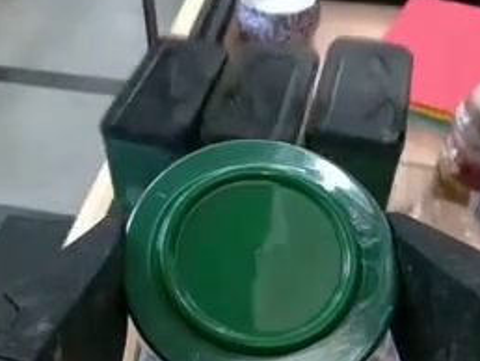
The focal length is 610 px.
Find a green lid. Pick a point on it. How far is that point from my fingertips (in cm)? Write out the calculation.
Where the fingertips would meet: pixel (261, 242), depth ≈ 11.0 cm
Green lid: pixel (261, 265), depth ≈ 9.4 cm
Ahead = object depth − fingertip depth = 9.4 − 11.0 = -1.6 cm
Right of the fingertips ≈ -0.1 cm
Down from the fingertips ≈ 0.1 cm
Total distance = √(ahead² + right² + down²) = √((-1.6)² + (-0.1)² + 0.1²) = 1.6 cm
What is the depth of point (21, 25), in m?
2.01
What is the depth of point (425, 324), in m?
0.09
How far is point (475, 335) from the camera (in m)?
0.07
